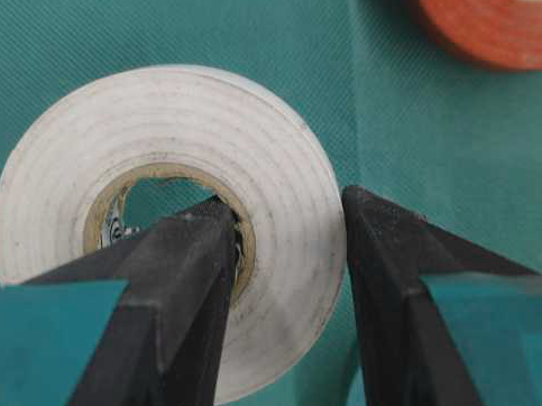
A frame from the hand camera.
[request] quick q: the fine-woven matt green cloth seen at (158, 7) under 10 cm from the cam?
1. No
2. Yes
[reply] 1.
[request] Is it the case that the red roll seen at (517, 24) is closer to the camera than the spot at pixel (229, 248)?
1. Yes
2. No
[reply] 2.
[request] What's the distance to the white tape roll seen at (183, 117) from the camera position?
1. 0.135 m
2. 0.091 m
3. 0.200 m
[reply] 1.
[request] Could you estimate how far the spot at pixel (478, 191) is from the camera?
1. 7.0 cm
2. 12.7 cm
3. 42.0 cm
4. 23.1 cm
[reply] 4.
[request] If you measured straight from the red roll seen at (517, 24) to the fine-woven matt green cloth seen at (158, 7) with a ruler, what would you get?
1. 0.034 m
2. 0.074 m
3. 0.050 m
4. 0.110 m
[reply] 4.
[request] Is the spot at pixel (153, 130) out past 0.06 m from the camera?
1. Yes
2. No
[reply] 1.
